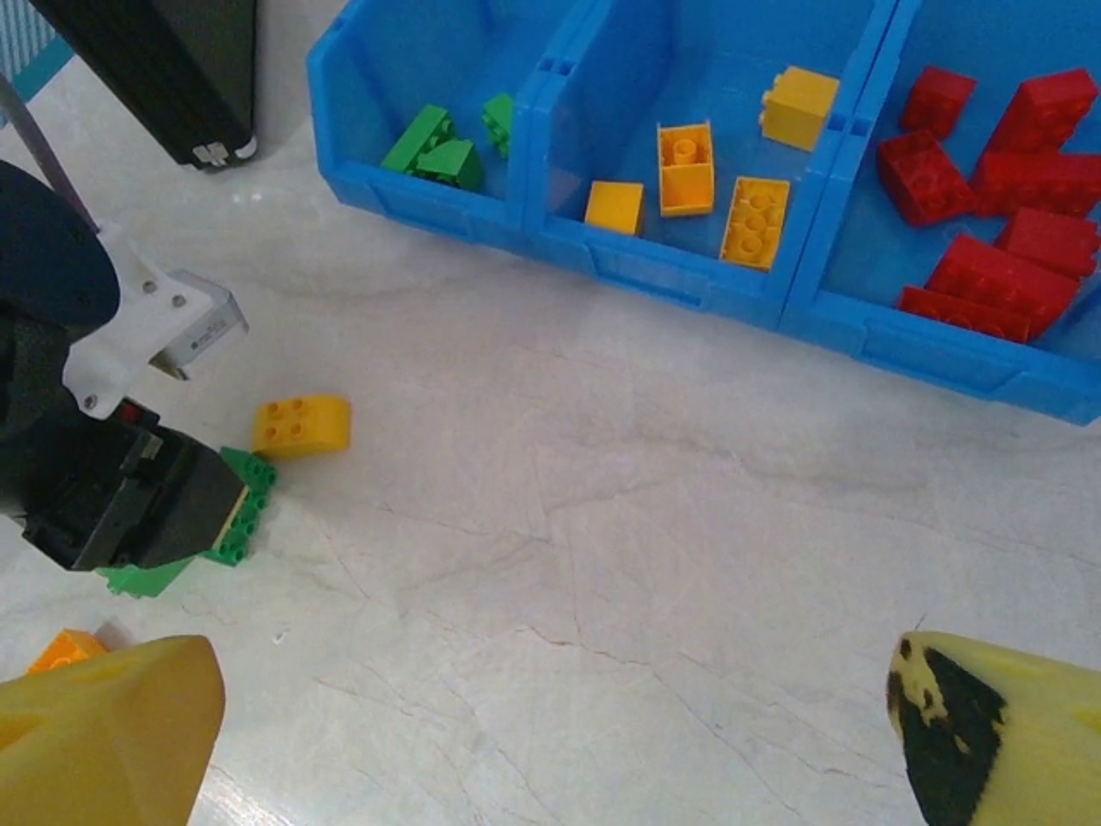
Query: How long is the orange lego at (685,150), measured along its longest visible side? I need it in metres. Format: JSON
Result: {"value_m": 0.058}
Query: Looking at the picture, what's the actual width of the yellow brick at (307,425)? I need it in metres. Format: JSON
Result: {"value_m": 0.034}
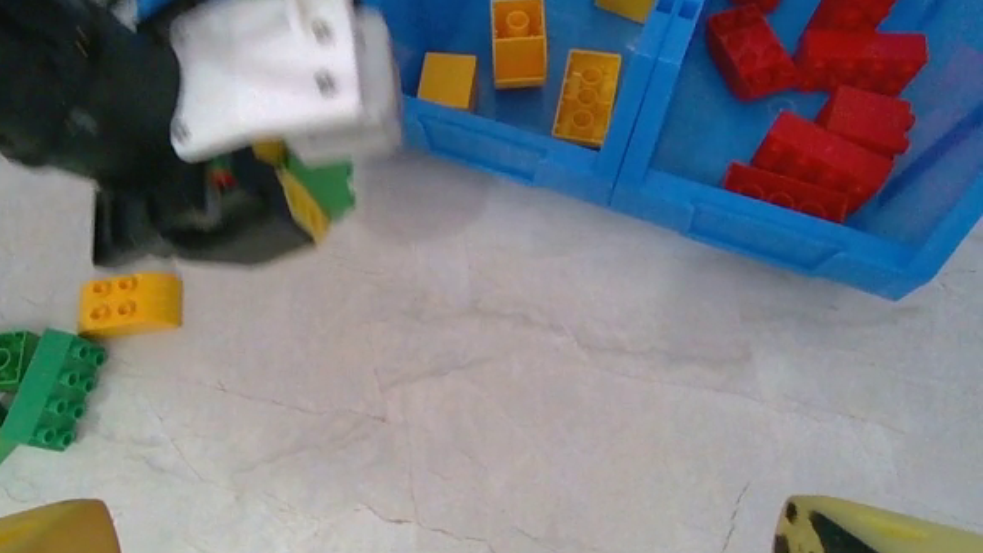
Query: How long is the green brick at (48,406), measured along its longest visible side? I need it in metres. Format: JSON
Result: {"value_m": 0.062}
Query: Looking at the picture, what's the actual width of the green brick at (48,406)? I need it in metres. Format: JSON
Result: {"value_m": 0.035}
